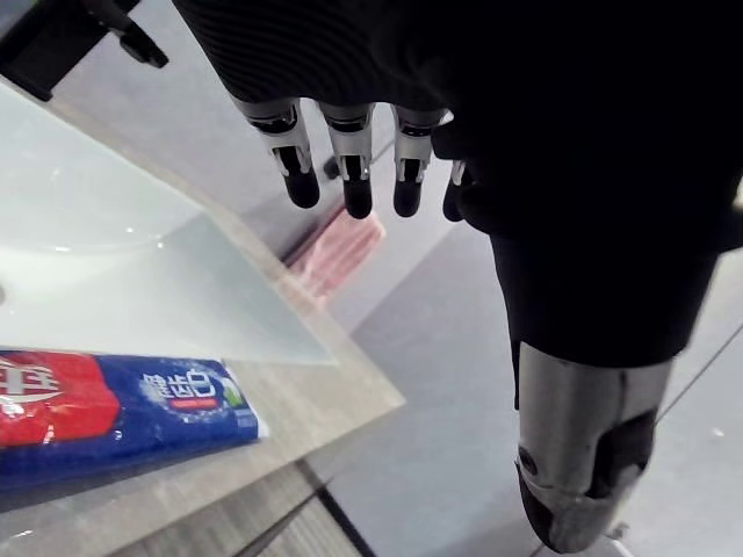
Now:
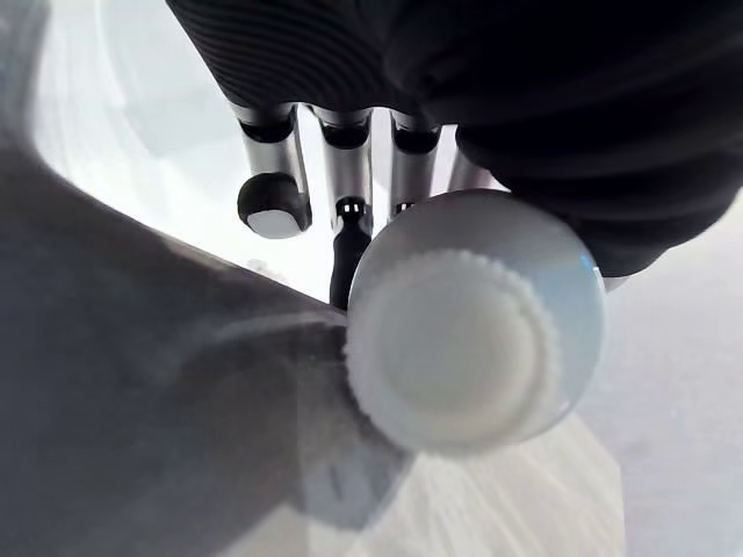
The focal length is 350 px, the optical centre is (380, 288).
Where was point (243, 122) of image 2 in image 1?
on the gripper
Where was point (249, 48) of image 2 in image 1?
on the gripper
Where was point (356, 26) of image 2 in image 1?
on the gripper
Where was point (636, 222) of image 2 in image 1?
on the gripper
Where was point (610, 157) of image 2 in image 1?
on the gripper
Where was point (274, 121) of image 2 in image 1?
on the gripper
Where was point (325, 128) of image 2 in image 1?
on the gripper
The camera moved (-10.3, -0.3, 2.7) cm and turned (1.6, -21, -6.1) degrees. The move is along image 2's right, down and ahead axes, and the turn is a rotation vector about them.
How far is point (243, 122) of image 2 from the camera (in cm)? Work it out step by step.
Same point in image 1: it moves with the camera, so can't triangulate
Estimated depth ≈ 10.7 cm
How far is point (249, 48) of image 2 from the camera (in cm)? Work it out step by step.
Same point in image 1: it moves with the camera, so can't triangulate
Estimated depth ≈ 7.1 cm
